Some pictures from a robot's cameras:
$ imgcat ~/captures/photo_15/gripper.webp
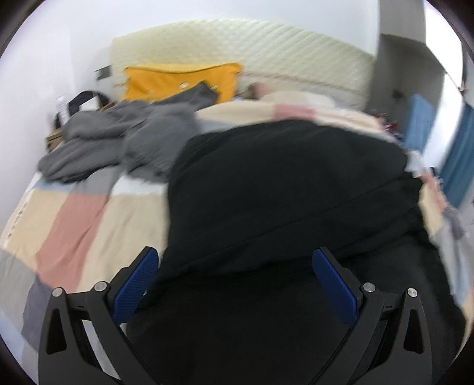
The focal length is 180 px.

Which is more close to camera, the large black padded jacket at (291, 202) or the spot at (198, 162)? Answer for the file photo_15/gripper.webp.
the large black padded jacket at (291, 202)

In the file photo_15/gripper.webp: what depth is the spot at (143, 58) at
72.9 cm

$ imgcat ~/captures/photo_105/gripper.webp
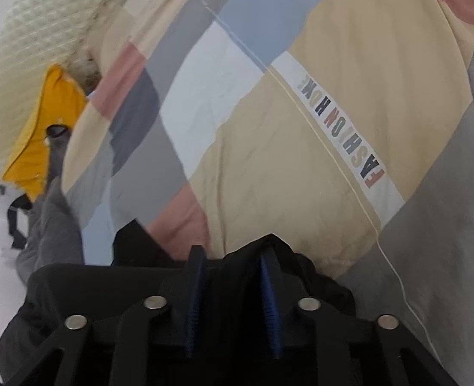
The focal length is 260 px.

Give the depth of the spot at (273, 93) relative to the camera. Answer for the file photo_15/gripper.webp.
78.4 cm

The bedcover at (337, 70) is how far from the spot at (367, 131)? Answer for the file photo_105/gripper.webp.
8.0 cm

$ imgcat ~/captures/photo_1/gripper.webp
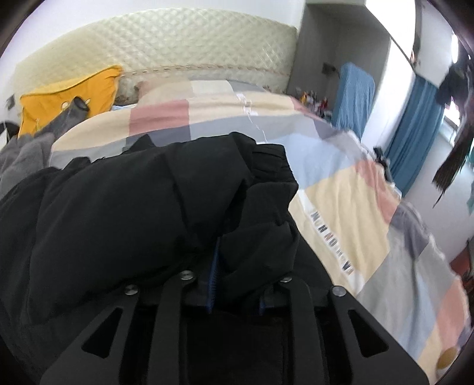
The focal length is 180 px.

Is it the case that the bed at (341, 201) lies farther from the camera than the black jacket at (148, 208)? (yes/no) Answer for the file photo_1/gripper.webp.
yes

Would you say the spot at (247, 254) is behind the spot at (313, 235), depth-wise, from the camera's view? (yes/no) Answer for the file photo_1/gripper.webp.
no

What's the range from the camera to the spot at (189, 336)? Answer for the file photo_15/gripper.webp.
14.0 cm

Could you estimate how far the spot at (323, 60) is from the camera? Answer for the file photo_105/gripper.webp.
25.7 cm

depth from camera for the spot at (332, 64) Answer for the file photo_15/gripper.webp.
79.8 cm

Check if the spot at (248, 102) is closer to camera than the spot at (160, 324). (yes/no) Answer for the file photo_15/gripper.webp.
no

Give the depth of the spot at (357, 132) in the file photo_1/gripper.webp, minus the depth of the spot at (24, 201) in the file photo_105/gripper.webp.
-31.9 cm

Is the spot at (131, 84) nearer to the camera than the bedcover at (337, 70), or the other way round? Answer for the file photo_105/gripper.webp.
the bedcover at (337, 70)

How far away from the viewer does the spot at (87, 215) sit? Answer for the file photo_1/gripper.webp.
7.2 cm

